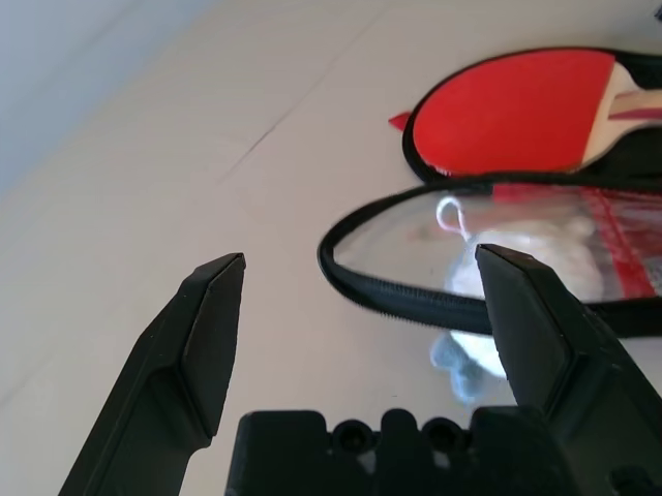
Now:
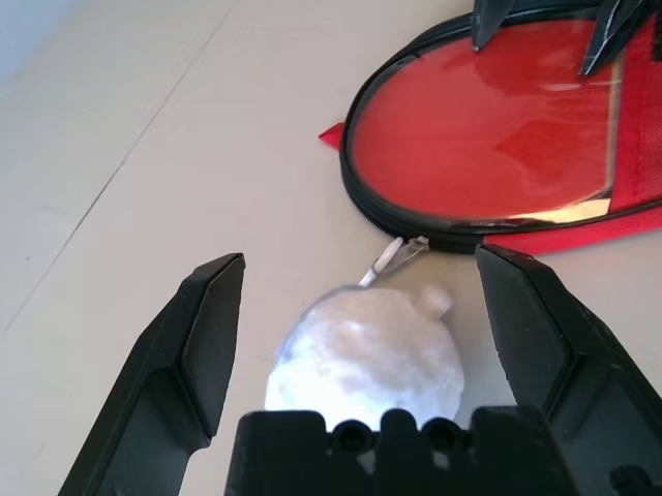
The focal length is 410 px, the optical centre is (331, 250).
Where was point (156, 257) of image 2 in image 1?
[332, 188]
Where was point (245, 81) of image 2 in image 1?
[420, 62]
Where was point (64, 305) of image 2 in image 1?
[247, 212]
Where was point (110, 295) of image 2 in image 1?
[289, 210]
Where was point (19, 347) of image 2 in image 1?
[207, 236]
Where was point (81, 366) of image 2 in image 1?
[264, 256]
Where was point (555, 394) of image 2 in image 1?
on the gripper
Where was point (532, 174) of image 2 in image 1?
out of view
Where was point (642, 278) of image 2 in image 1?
out of view
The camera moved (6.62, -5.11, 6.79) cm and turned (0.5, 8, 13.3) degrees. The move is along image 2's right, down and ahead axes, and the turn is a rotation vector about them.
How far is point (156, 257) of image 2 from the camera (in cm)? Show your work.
In image 1: (332, 188)
Lens distortion: small
Without the rotation = (332, 188) rotated by (-0.5, -8, -13.3) degrees = (261, 199)
Disparity in x = 261 - 156 = 105 px
Pixels from centre = 261 - 331 = -70 px
Depth = (focal length * move right - pixels from centre * move ahead) / disparity = (410 * 6.62 - (-70) * 6.79) / 105 = (2714.2 - (-475.3)) / 105 = 3189.5 / 105 = 30.4 cm
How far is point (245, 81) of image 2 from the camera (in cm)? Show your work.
In image 1: (420, 62)
Lens distortion: small
Without the rotation = (420, 62) rotated by (-0.5, -8, -13.3) degrees = (318, 60)
Disparity in x = 318 - 245 = 73 px
Pixels from centre = 318 - 331 = -13 px
Depth = (focal length * move right - pixels from centre * move ahead) / disparity = (410 * 6.62 - (-13) * 6.79) / 73 = (2714.2 - (-88.27)) / 73 = 2802.47 / 73 = 38.4 cm
